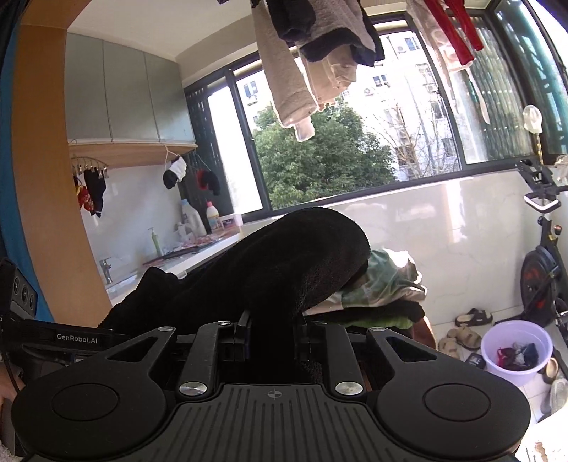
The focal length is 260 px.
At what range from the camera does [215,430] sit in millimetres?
44

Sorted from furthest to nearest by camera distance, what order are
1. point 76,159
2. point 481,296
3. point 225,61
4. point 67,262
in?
point 225,61 → point 481,296 → point 76,159 → point 67,262

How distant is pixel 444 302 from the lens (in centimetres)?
162.1

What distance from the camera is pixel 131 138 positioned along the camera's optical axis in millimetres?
1452

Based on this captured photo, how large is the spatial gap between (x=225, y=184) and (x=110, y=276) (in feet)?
4.12

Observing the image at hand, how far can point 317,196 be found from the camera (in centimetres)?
196.9

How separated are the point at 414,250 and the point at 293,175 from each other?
1.06m

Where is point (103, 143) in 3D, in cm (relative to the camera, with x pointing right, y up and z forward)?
(-94.3, 59.2, 120.0)

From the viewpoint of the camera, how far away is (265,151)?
2060 mm

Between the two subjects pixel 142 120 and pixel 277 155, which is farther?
pixel 277 155

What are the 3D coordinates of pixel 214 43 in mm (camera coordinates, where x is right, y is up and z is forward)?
(-495, 1808, 1803)

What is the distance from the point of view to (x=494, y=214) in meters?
1.30

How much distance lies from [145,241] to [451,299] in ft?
7.52

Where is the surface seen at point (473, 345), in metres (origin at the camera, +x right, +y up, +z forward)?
(1.380, -0.663, 1.326)

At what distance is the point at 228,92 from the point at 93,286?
1951mm

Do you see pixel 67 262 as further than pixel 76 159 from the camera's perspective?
No

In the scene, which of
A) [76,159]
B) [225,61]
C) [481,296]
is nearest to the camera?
[76,159]

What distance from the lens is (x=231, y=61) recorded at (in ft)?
6.28

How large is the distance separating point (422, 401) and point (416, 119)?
2001 mm

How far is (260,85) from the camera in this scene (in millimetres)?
1936

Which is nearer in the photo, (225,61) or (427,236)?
(427,236)

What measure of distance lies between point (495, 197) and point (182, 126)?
2438mm

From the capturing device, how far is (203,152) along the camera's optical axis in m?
2.22
